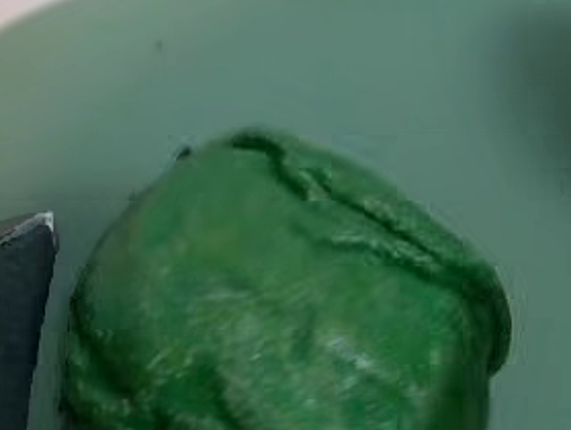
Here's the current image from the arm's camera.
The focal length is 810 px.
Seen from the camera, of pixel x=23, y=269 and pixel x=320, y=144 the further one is pixel x=320, y=144.
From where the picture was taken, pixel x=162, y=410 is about 3.3 in away.
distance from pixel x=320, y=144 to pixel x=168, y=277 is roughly 3.1 in
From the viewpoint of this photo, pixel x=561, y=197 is 6.5 in away.
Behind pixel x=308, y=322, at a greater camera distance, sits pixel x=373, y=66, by 3.5 in.
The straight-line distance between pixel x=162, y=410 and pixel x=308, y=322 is 0.7 in.
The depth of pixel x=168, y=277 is 3.5 in.
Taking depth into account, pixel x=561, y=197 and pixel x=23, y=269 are 4.4 in apart.
